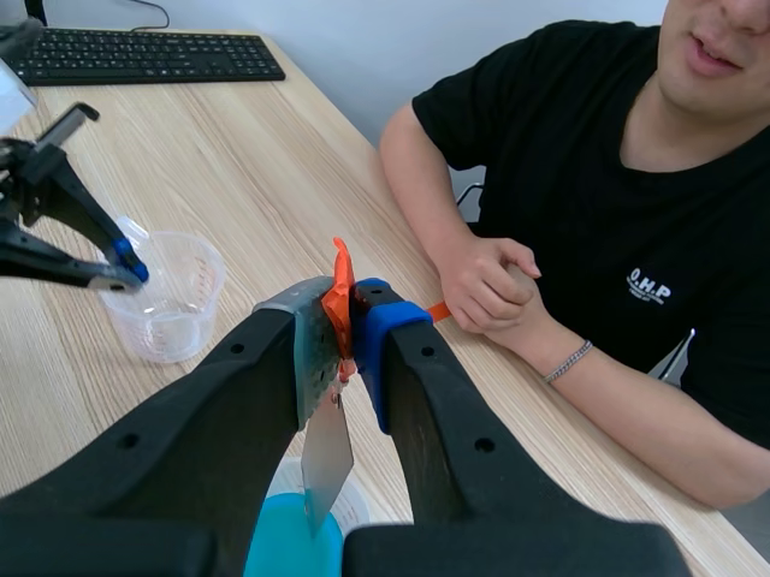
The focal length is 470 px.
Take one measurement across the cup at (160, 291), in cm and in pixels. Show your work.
True size: about 10.9 cm
Edges: (146, 359), (174, 232)
Apparent size = sqrt((174 - 146)^2 + (359 - 232)^2) = 130 px
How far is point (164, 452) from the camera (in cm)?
6.2
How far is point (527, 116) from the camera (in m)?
0.572
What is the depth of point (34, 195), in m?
0.266
